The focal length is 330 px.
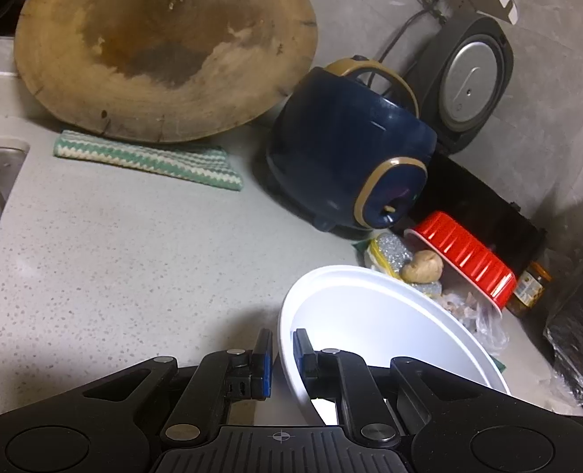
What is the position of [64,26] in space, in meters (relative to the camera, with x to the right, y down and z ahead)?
(-0.257, -0.250, 0.258)

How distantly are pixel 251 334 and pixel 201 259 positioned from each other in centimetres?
8.0

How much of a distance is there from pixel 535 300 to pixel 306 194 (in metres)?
0.539

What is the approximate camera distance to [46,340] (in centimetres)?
13.5

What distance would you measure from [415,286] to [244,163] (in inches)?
12.40

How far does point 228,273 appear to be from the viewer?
0.867 feet

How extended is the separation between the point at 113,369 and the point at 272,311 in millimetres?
132

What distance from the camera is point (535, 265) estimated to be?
54.5 centimetres

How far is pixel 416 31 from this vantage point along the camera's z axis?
0.532 metres

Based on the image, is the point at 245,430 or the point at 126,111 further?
the point at 126,111

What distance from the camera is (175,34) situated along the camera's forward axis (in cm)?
32.8

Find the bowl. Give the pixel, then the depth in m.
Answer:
(368, 318), 0.202 m

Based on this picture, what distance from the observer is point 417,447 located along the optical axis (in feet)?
0.169

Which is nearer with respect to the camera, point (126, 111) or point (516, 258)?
point (126, 111)

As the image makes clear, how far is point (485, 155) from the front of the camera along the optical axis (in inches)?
28.14

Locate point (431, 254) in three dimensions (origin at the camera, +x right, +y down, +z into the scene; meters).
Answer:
(0.159, 0.019, 0.355)

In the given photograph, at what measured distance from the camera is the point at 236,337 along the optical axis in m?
0.210

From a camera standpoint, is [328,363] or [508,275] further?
[508,275]
